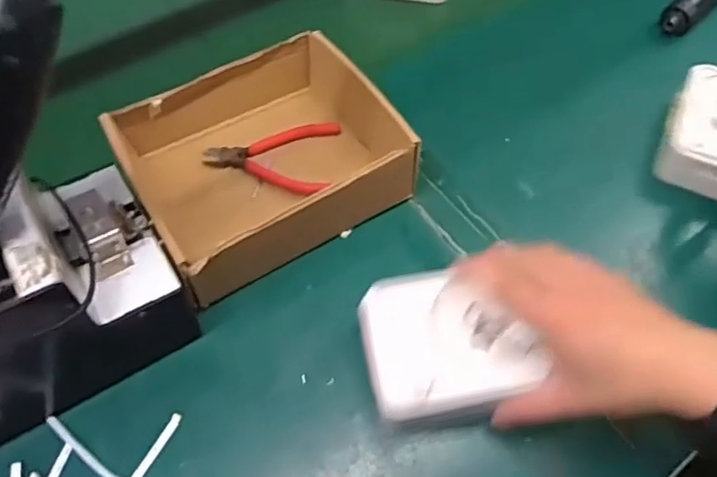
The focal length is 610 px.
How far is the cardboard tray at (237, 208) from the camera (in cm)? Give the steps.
Endpoints: (155, 230), (392, 104)
Actual span: about 23.3 cm
Span in the image = sqrt((392 - 155)^2 + (230 - 104)^2) = 268 px
Distance from the camera = focal length * actual span / span in the image = 610 * 23.3 / 268 = 53.0 cm
